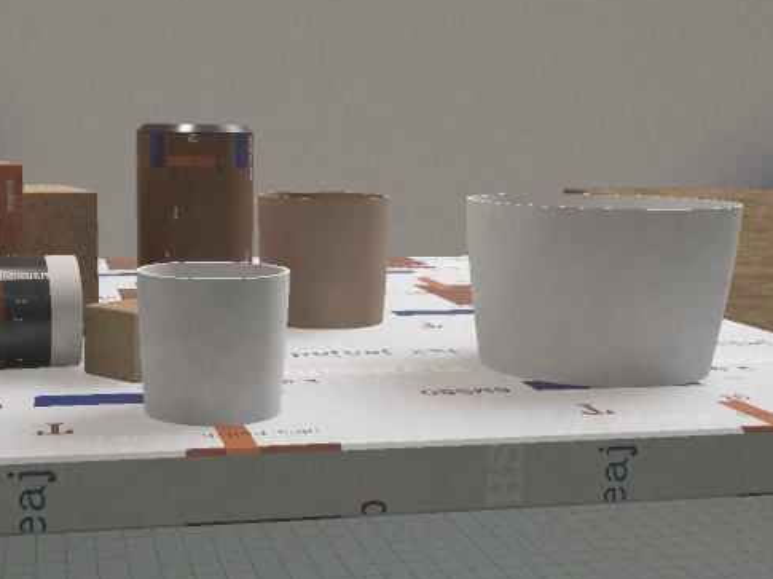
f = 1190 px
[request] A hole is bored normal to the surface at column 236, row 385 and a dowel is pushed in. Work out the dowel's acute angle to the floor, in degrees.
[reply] 3
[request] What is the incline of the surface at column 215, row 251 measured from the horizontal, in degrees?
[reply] 90
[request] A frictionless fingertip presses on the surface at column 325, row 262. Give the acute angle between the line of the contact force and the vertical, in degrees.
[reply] 88
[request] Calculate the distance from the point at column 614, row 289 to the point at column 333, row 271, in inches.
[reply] 8.1
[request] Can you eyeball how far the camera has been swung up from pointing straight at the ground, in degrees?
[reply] 83
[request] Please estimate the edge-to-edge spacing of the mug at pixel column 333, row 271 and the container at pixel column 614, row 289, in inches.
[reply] 3.4
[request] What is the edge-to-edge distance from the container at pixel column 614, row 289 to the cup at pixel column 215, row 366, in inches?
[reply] 4.9
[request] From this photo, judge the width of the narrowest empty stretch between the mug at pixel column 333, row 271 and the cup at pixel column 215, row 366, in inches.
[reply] 7.3
